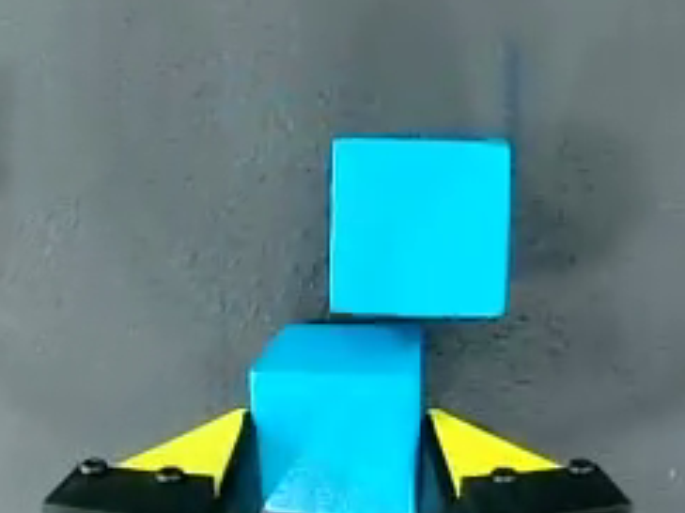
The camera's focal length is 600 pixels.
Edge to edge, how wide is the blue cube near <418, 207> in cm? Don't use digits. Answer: Three centimetres
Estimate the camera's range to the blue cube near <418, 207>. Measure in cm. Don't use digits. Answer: Ten centimetres
